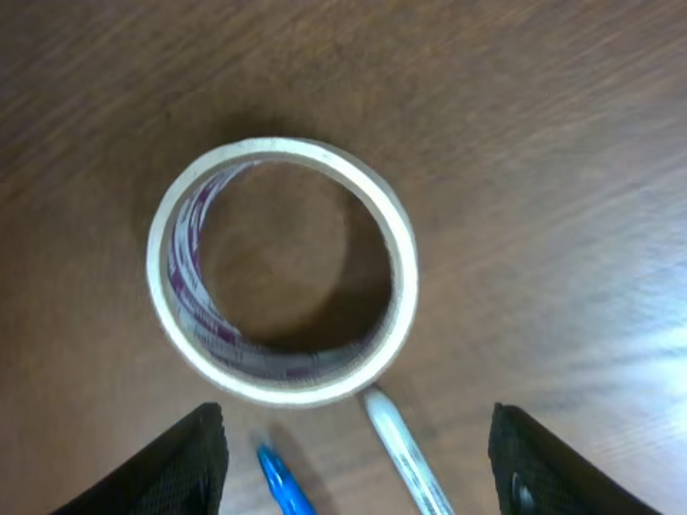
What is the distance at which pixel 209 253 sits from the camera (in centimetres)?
18.2

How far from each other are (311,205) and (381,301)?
0.044m

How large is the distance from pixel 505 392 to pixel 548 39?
12.7 cm

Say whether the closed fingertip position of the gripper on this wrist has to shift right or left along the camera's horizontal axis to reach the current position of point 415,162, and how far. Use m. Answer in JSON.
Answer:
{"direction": "right", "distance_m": 0.022}

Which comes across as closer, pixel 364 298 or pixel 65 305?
pixel 364 298

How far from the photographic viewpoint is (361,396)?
0.187 m

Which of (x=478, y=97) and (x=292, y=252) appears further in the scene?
(x=292, y=252)

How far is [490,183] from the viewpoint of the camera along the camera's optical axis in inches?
6.28

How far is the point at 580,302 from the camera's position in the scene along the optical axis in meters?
0.165

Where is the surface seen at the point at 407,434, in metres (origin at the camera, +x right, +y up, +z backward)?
(0.025, -0.069, -0.180)

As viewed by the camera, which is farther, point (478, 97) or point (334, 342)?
point (334, 342)

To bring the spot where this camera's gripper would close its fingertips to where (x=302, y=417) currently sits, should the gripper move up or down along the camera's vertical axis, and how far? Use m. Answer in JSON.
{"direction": "down", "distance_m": 0.032}

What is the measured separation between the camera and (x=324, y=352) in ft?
0.597

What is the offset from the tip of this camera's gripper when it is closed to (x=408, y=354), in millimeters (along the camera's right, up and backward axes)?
(22, -3, -85)

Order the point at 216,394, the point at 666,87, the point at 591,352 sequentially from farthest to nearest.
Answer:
the point at 216,394
the point at 591,352
the point at 666,87

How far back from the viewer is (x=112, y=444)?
8.31 inches

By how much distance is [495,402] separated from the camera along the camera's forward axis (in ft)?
0.586

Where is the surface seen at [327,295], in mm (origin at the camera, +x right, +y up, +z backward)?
(-6, -15, -178)

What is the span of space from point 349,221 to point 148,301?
0.089 meters

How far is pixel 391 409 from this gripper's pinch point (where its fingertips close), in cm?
8.8

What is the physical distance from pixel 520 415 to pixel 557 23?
126 millimetres

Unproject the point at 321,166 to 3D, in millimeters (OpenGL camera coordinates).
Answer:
(-7, 28, -142)

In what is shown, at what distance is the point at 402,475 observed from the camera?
18.3 cm

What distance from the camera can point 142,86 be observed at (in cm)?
17.0

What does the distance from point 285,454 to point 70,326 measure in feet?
0.346

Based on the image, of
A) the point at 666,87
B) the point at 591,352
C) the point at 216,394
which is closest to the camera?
the point at 666,87

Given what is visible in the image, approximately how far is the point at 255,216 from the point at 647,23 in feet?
0.476
